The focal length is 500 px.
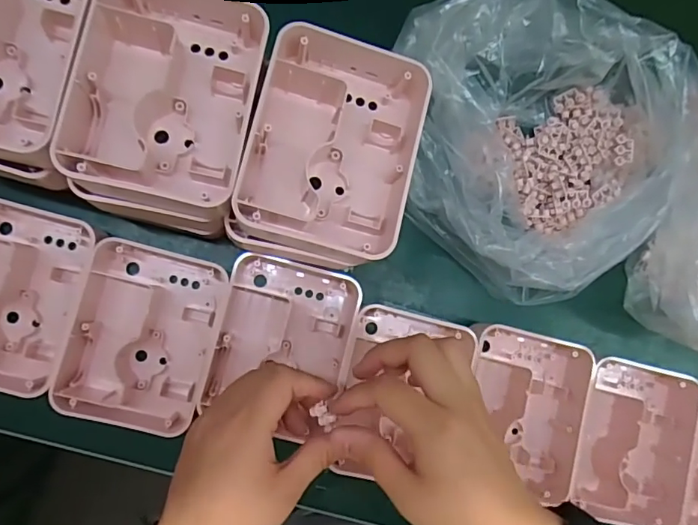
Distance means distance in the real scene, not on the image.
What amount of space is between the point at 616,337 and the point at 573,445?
112 mm

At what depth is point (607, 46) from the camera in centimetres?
37.1

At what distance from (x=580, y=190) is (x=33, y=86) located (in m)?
0.411

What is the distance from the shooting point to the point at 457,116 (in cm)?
36.7

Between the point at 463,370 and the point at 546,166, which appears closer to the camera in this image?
the point at 463,370

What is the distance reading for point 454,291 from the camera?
1.413ft

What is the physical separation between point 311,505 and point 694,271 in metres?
0.355

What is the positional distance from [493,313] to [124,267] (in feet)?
0.999

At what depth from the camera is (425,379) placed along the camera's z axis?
0.264 metres

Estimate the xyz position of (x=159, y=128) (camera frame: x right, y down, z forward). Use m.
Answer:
(-0.119, -0.084, 0.314)

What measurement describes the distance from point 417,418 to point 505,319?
0.689 ft

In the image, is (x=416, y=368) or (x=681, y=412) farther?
(x=681, y=412)

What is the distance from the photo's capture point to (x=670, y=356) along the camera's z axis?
17.60 inches

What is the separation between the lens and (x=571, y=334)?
436 millimetres

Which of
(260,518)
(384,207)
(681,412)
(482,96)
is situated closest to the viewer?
(260,518)

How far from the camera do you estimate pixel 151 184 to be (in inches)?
12.14

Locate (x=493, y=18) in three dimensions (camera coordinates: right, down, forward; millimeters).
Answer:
(106, -179, 366)

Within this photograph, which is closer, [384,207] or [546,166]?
[384,207]

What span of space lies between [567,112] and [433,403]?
0.310 meters

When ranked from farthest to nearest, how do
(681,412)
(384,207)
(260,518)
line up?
(681,412) > (384,207) > (260,518)

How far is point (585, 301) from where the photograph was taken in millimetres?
437

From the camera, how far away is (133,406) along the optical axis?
1.238ft

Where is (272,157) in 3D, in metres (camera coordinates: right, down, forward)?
(-0.050, -0.067, 0.322)
